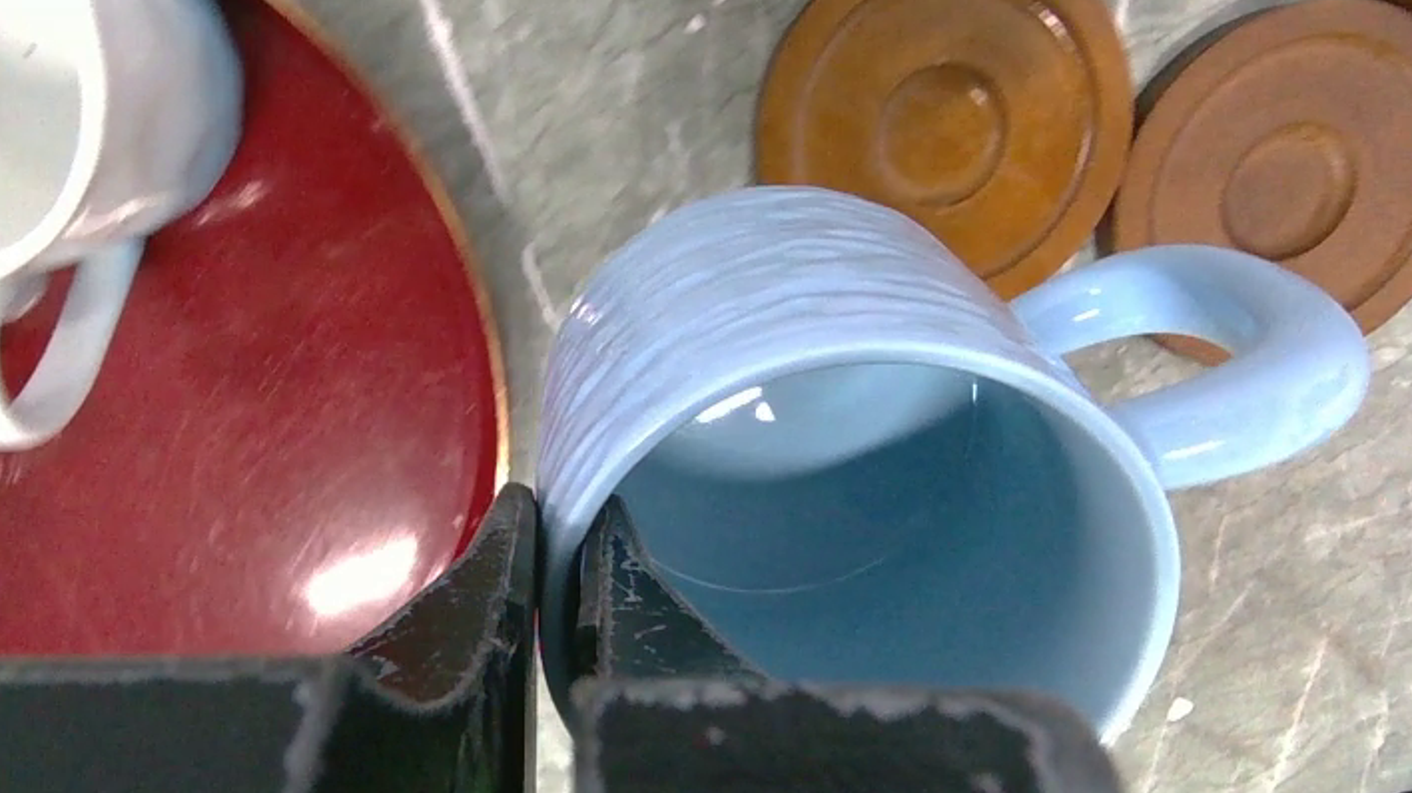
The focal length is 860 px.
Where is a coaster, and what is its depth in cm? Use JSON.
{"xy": [944, 100], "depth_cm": 24.8}
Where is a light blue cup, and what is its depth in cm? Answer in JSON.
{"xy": [890, 493], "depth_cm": 18.4}
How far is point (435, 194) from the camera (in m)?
0.230
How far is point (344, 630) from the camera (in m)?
0.297
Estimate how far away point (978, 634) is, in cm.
15.6
